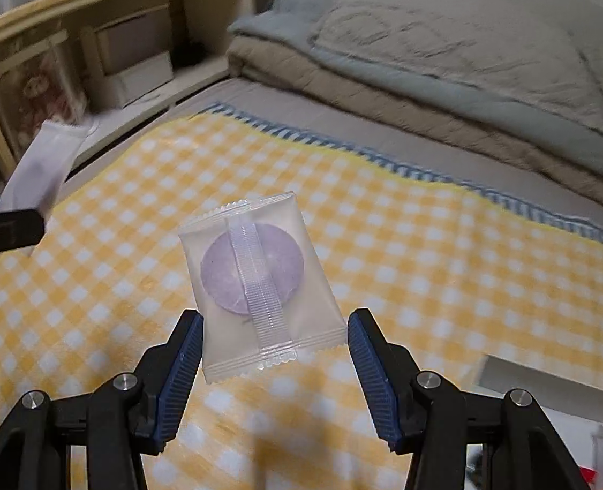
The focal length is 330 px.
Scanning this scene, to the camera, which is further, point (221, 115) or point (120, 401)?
point (221, 115)

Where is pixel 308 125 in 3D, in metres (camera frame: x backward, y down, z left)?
(-0.587, -0.224, -0.016)

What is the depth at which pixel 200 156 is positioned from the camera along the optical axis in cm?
46.2

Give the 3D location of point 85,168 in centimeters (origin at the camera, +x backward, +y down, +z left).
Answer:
(-45.2, -12.6, 35.8)

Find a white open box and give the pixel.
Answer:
(576,394)

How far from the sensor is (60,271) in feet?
0.99

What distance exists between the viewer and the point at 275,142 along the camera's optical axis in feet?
1.66

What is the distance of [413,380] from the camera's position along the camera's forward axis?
0.254 ft

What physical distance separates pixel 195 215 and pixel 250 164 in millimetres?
125

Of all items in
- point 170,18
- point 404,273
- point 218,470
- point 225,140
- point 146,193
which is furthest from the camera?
point 170,18

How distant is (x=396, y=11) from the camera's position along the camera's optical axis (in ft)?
2.01

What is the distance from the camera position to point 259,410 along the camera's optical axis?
24.3cm

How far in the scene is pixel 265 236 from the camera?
0.447ft

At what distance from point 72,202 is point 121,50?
0.42 m

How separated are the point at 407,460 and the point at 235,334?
20.1cm

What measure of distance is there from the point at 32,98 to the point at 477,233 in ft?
2.48

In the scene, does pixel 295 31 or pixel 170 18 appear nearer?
pixel 295 31

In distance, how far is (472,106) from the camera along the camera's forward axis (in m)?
0.54
